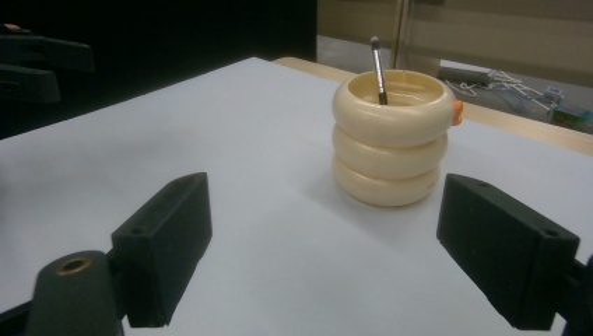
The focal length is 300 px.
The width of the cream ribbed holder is 0.092 m.
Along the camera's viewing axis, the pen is 0.274 m out.
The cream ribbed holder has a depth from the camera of 0.227 m.
